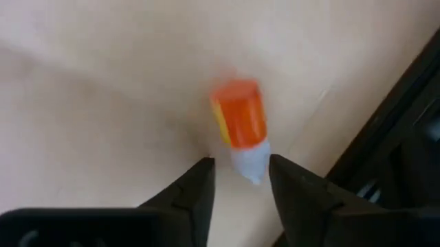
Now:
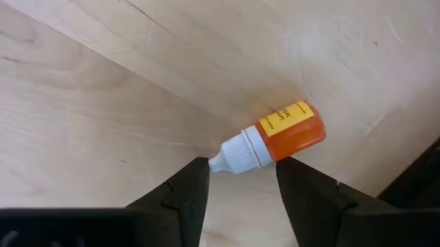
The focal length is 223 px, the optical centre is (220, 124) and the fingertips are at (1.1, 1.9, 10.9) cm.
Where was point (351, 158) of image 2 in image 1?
[302, 136]
